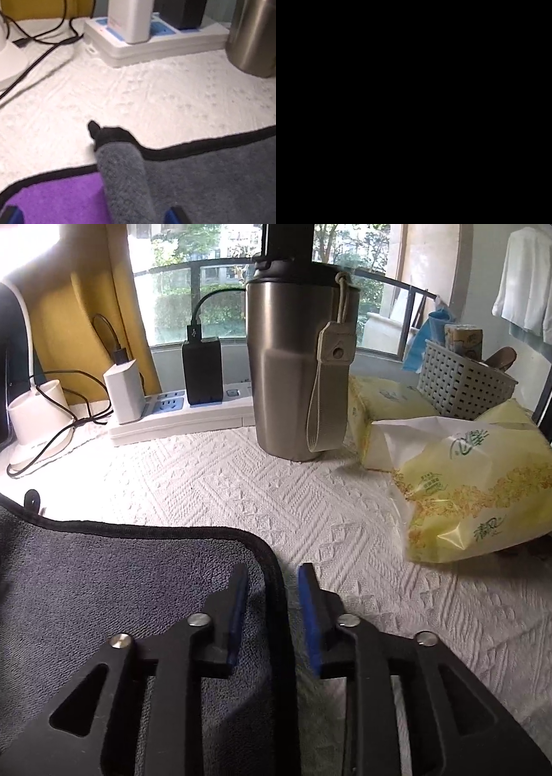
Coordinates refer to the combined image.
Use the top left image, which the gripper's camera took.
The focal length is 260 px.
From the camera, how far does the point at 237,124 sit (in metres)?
0.234

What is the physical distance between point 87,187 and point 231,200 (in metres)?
0.097

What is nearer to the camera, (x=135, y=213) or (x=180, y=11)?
(x=135, y=213)

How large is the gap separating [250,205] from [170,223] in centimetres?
8.6

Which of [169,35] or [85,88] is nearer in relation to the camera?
[85,88]

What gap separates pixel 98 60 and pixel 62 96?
0.070 m

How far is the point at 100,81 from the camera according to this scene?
23.9cm

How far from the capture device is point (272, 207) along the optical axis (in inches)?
6.39

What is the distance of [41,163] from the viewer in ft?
0.527

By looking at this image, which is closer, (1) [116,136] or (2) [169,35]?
(1) [116,136]

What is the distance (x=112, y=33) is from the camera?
0.265 m

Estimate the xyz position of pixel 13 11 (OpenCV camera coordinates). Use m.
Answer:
(-0.145, -0.129, 0.273)

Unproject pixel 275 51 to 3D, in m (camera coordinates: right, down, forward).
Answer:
(0.173, -0.079, 0.285)

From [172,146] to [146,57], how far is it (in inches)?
4.83

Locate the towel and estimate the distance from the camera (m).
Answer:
(250, 206), 0.159 m

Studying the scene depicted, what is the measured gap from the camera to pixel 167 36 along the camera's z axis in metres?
0.283

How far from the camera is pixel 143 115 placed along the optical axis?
0.216m

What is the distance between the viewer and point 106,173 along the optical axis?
0.116 meters
